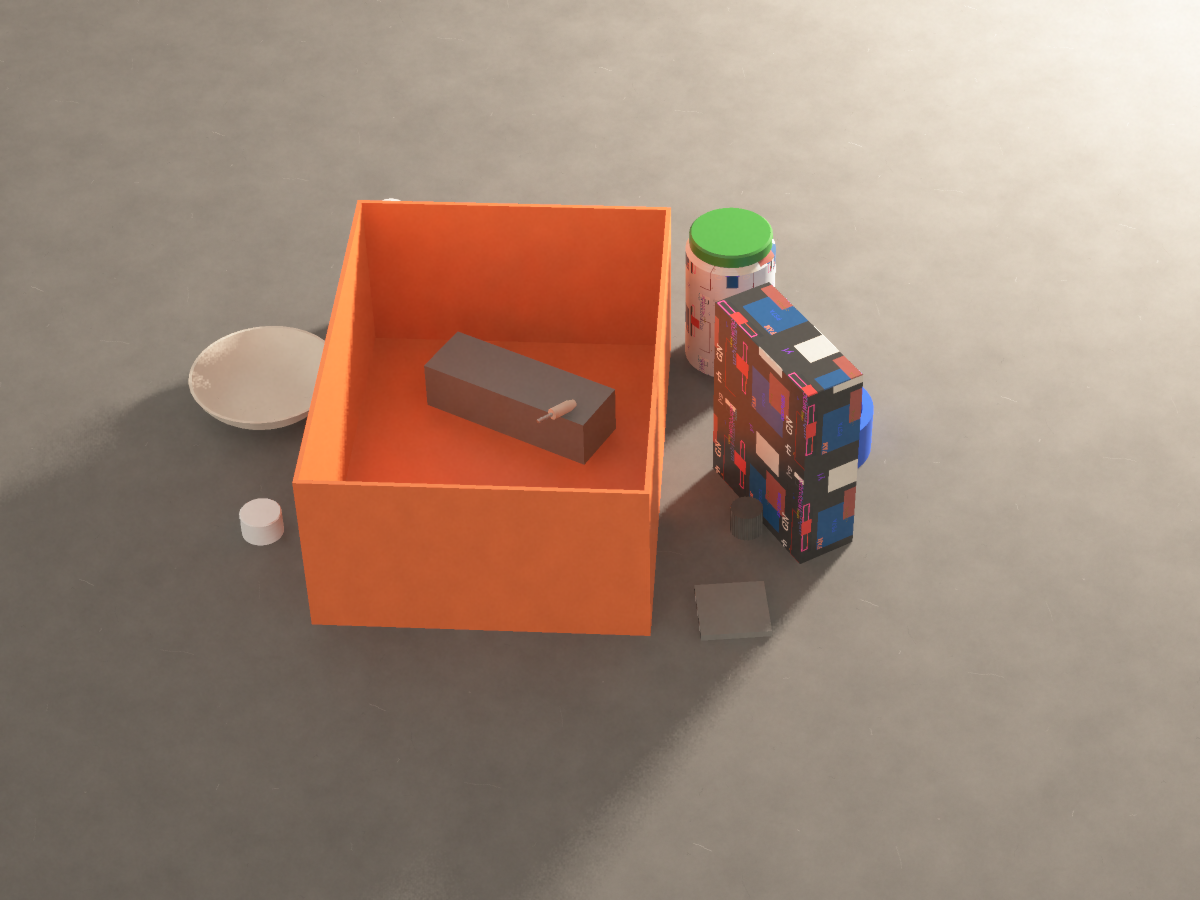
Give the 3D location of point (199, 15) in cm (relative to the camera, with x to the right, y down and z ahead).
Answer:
(-47.3, -51.4, 297.9)

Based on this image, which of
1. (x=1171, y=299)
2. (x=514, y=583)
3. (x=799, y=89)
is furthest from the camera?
(x=799, y=89)

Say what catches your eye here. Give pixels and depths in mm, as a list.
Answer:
- plug [559, 410]: 2340 mm
- box [786, 420]: 2192 mm

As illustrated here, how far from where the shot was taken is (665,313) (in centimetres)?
233.6

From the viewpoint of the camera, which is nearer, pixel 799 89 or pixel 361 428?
pixel 361 428

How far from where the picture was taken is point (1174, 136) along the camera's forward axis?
9.044ft

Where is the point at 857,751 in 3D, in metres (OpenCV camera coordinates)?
(0.215, 0.252, 2.107)

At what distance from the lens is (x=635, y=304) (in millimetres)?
2470

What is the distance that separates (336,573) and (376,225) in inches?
15.89

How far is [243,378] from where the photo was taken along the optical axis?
8.119 ft

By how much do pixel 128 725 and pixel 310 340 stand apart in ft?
1.61

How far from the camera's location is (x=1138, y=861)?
201.5 cm

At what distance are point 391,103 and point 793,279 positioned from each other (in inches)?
21.45

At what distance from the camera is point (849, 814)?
2056 mm

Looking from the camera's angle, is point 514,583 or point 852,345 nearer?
point 514,583

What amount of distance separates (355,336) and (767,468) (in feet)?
1.39

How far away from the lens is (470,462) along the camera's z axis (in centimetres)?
237.9

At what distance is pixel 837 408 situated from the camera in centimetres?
216.8
